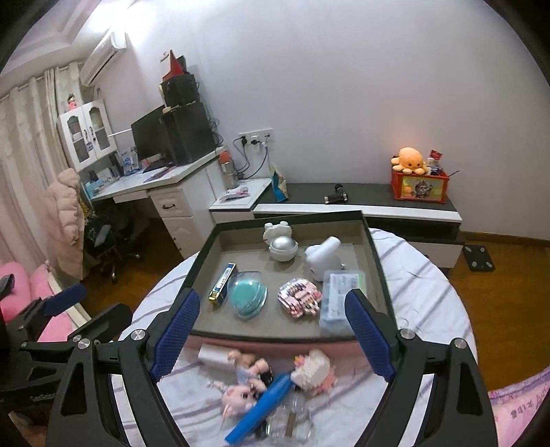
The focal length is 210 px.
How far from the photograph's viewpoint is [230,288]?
11.62 inches

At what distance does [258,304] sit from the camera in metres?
0.286

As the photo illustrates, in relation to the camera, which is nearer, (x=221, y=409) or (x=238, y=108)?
(x=221, y=409)

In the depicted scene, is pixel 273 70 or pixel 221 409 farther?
pixel 273 70

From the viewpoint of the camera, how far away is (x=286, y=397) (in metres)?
0.173

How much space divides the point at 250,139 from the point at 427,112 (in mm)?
1138

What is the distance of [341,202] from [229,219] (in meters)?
0.670

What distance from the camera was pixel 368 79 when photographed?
831 mm

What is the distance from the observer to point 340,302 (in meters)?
0.239

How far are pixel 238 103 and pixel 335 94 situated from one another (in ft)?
2.014

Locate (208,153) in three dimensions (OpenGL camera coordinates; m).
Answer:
(-0.412, 0.545, -1.292)

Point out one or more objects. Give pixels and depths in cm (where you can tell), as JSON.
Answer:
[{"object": "blue stick", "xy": [261, 411], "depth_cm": 15.5}, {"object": "pink brick toy", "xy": [312, 372], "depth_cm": 17.4}, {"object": "small doll", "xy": [246, 368], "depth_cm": 19.4}, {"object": "clear case", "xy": [339, 297]}]

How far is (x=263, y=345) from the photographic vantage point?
8.12 inches

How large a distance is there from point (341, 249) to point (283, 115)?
1.085m

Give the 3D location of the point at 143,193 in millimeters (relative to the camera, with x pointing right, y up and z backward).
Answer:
(-821, 273, -1172)

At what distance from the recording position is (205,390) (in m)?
0.203

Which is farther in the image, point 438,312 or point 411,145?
point 411,145

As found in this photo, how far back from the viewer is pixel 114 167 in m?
1.859
